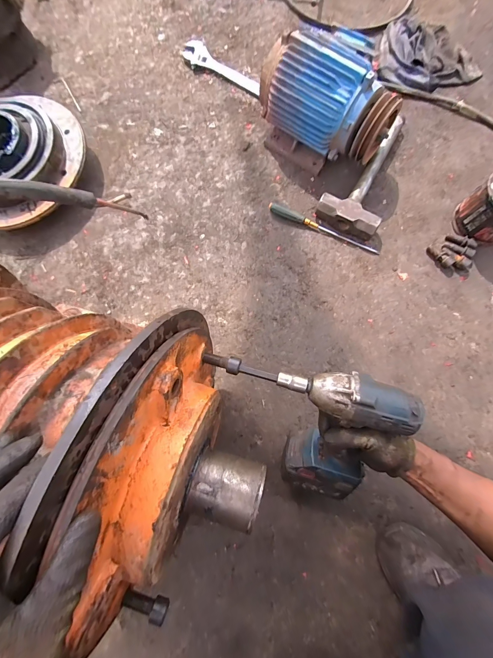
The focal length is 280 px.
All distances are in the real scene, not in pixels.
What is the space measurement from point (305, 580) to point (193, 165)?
893 mm

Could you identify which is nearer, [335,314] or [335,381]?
[335,381]

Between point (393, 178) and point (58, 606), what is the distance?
0.841m

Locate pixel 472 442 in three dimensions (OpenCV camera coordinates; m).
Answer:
(0.424, 0.214, 0.518)

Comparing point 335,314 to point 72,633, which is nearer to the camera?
point 72,633

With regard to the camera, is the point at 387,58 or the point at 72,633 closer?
the point at 72,633

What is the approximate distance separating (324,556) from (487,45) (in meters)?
1.275

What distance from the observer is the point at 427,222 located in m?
0.622

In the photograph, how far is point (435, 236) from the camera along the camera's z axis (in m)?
0.608

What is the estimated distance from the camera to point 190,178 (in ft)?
2.189

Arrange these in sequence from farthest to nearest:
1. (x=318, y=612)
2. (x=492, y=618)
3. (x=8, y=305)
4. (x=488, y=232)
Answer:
(x=488, y=232) > (x=318, y=612) > (x=8, y=305) > (x=492, y=618)

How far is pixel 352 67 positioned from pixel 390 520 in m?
0.824

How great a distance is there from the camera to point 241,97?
717 mm

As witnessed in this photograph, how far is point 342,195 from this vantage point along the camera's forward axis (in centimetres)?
66.5

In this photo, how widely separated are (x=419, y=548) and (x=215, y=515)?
39.0cm

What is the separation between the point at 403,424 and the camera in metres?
0.325

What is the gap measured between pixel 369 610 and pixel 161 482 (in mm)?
503

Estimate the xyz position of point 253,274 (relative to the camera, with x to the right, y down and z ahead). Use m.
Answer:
(0.017, -0.119, 0.613)

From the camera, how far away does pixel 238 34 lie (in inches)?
29.70

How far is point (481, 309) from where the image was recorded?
1.861 feet

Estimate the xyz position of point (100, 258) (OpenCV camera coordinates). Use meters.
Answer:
(-0.335, -0.162, 0.637)

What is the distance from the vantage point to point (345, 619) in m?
0.470

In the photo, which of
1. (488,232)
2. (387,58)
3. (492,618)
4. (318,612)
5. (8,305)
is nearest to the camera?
(492,618)
